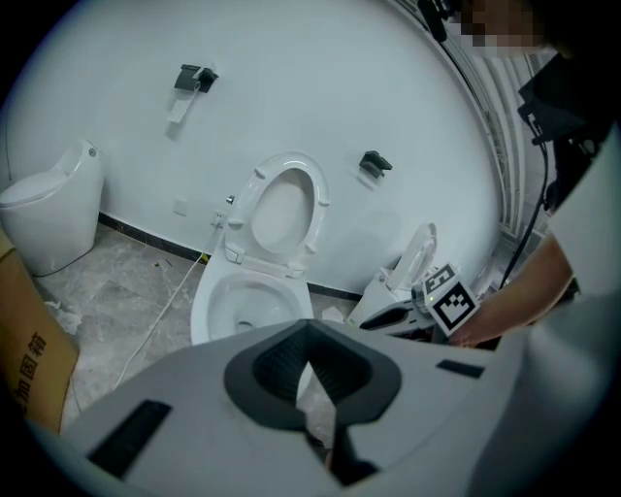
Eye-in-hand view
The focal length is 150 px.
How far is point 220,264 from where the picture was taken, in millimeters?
454
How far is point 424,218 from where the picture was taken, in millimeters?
1151
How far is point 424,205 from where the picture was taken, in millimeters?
1082
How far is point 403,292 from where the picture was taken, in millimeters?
922
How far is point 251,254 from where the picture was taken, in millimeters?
517
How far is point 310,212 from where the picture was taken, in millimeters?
545
